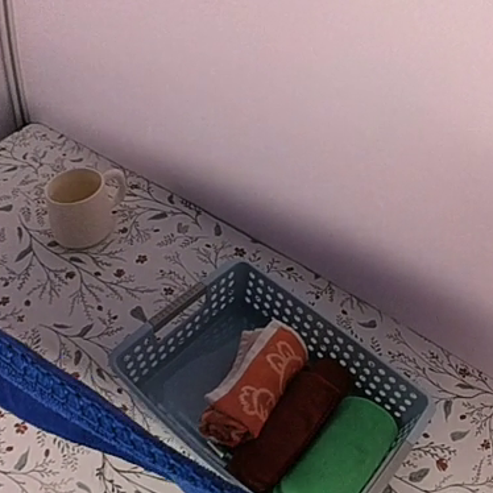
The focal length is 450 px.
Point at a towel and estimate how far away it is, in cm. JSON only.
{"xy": [314, 394], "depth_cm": 47.6}
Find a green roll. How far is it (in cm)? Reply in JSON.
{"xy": [319, 488], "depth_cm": 40.8}
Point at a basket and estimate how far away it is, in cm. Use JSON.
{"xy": [173, 368], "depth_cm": 52.0}
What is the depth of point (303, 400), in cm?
47.0
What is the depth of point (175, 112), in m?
0.593
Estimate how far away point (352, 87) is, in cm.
44.5
